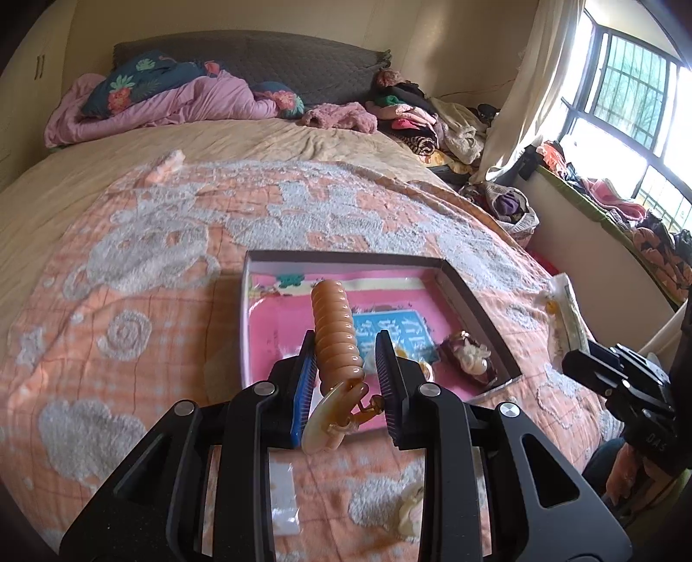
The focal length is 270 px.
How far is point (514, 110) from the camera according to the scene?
1.259 metres

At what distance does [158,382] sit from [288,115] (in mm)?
1420

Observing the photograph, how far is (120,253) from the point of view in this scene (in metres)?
0.290

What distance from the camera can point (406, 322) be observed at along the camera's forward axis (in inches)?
12.79

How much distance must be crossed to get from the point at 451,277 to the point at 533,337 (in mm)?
184

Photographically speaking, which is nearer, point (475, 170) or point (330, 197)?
point (330, 197)

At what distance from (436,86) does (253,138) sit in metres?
1.918

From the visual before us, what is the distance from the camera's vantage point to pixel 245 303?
0.869 feet

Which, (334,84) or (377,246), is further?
(334,84)

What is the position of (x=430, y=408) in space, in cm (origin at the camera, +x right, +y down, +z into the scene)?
(2.6, 4.0, 7.0)

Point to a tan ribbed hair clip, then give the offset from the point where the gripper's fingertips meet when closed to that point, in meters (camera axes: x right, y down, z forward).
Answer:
[335,329], offset (-0.004, -0.012, -0.019)

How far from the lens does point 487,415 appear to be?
0.068m

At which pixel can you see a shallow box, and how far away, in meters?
(472, 298), 0.350 meters

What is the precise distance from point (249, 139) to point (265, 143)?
0.085m

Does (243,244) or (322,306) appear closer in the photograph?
(322,306)

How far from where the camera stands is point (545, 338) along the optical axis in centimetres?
36.7

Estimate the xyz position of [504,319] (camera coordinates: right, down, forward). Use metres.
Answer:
(0.258, 0.071, 0.374)

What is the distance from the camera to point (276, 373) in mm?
89

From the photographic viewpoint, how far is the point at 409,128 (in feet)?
4.676
